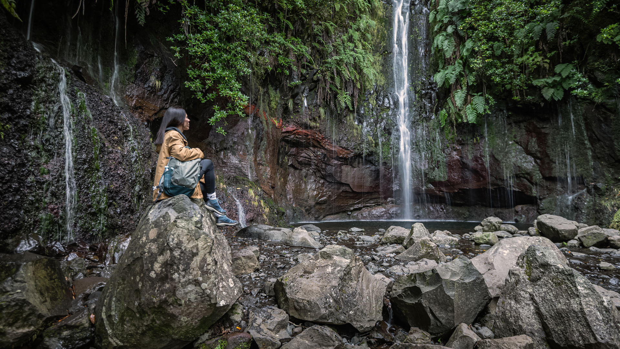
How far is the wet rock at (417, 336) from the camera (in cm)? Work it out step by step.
Edge pixels: (405, 339), (432, 342)
Real span: about 25.7 cm
Span in pixels = sqrt((432 - 405)^2 + (342 - 339)^2) = 27 px
Focal length: about 280 px
Distance = focal length * real span / span in pixels = 280 * 25.7 / 27 = 266.5 cm
